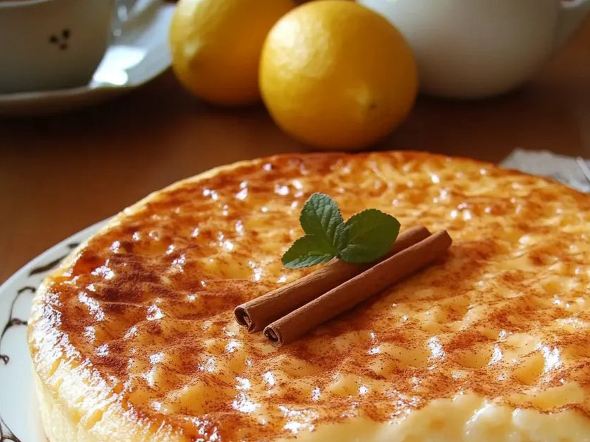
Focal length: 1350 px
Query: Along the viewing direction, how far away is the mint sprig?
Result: Around 48 centimeters.
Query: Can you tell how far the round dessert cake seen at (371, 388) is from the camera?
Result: It's about 42 centimeters away.
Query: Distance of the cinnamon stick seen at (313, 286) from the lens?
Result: Roughly 46 centimeters.
